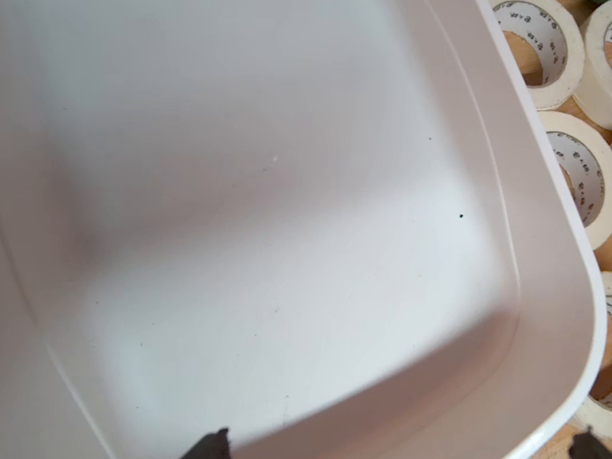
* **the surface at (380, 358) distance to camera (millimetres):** 285
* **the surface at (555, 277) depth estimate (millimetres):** 249
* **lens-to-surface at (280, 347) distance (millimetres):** 288
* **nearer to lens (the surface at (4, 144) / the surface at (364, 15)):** surface at (4, 144)
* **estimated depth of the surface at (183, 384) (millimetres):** 285
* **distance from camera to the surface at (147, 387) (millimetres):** 286
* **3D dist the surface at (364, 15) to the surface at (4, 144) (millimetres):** 269
